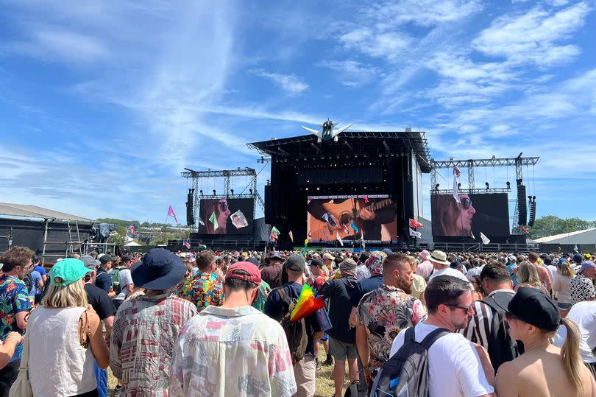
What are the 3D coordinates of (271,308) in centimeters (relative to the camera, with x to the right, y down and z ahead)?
(-27, 114, 387)

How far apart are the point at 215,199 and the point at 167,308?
35.7 m

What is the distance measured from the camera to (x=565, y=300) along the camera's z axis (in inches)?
243

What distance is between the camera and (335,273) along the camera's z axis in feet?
22.0

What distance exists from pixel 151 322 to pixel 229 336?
0.74m

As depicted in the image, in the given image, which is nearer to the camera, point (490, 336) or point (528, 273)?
point (490, 336)

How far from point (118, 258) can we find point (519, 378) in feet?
26.1

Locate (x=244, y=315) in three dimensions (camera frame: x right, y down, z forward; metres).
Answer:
(-0.28, 0.61, 1.93)

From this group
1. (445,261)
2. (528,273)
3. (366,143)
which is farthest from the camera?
(366,143)

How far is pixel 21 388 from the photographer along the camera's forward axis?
2.43m

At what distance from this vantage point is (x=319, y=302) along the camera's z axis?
3482mm

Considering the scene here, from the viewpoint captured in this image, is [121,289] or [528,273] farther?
[121,289]

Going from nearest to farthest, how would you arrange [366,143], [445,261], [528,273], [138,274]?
[138,274] < [528,273] < [445,261] < [366,143]

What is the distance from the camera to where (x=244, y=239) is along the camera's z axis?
36.4m

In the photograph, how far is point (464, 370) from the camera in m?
1.69

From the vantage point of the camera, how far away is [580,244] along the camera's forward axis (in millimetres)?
30359

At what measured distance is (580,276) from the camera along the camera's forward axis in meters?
4.26

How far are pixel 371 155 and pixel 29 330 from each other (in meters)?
31.0

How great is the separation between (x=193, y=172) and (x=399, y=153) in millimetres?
21116

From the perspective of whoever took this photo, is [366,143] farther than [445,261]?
Yes

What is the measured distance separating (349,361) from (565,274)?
4.25 meters

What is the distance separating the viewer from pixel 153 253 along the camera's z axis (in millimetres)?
2666

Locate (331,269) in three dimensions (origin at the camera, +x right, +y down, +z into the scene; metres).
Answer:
(0.78, 1.65, 8.72)
